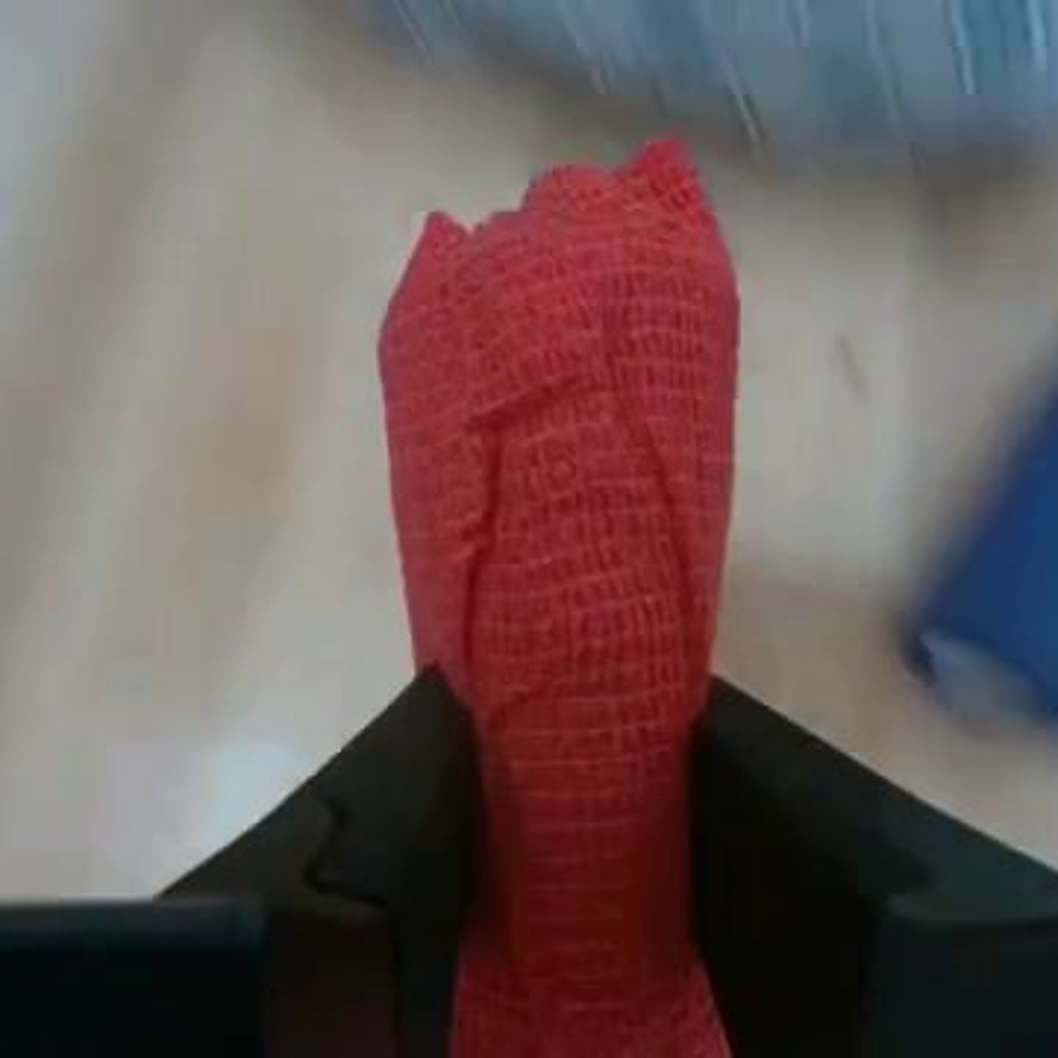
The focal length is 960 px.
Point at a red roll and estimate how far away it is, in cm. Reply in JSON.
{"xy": [565, 559], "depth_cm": 8.5}
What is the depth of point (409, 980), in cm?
6.4
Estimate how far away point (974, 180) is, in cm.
24.4
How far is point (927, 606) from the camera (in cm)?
18.9
